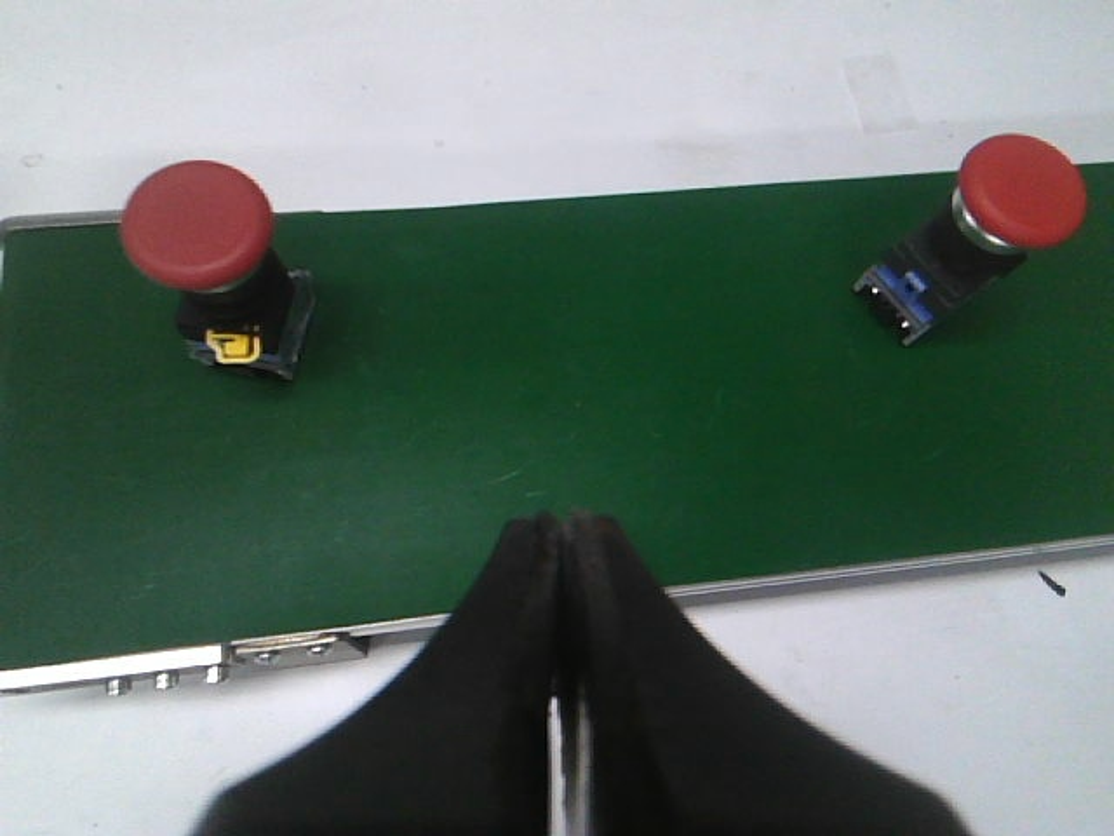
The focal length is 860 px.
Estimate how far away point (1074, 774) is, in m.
0.333
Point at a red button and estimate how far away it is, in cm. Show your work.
Pixel: (199, 218)
Edges: (196, 161), (196, 289)
Apparent span = 289 - 161 = 128 px
Real span ~ 3.5 cm
Distance from the camera = focal length * real span / apparent span = 860 * 3.5 / 128 = 23.5 cm
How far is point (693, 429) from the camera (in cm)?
29.7
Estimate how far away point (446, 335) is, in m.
0.302
